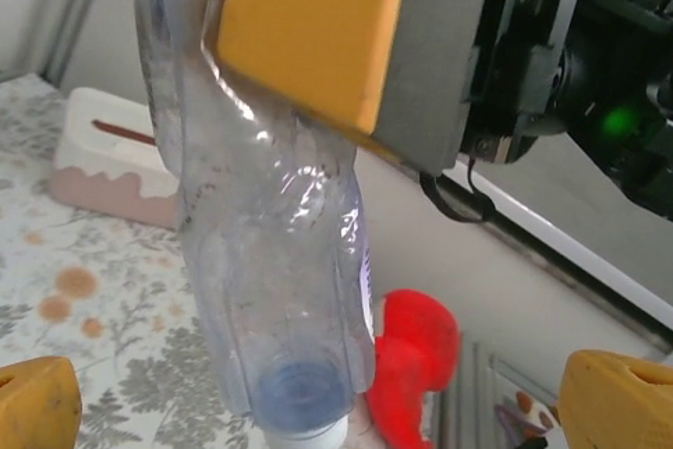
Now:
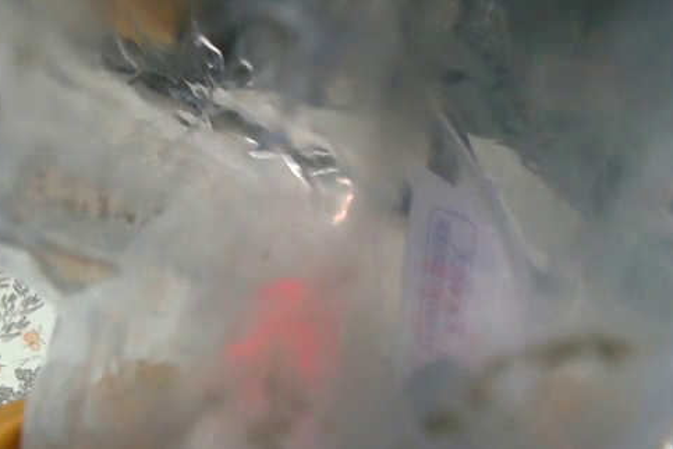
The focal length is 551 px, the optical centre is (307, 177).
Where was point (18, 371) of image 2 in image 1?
[194, 319]
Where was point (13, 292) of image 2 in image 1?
hidden
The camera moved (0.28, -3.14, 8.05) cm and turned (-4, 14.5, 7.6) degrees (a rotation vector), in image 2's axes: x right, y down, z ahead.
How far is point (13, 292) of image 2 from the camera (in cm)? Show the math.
In image 1: hidden, so can't triangulate
Depth ≈ 53.8 cm
